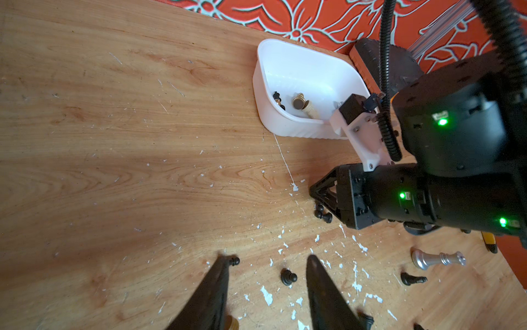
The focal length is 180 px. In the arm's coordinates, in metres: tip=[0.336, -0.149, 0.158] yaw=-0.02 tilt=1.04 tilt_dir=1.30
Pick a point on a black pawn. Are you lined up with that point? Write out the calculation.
Black pawn: at (409, 280)
Spot straight below the gripper: (217, 268)
Error right in the image ≈ 0.303 m
Error up in the image ≈ -0.014 m
Image right, in the arm's axes = (cos(yaw), sin(yaw)) = (cos(-0.02), sin(-0.02)) = (1.000, -0.020)
Image up, in the arm's axes = (-sin(yaw), cos(yaw)) = (0.020, 1.000)
Move = error right × image right + error up × image up = 0.303 × (1.000, -0.020) + (-0.014) × (0.020, 1.000) = (0.303, -0.020) m
New position = tip + move = (0.336, -0.149) + (0.303, -0.020) = (0.639, -0.169) m
Distance to move = √(0.303² + (-0.020)²) = 0.304 m
Lined up (within 0.02 m)? 0.304 ≥ 0.02, so no
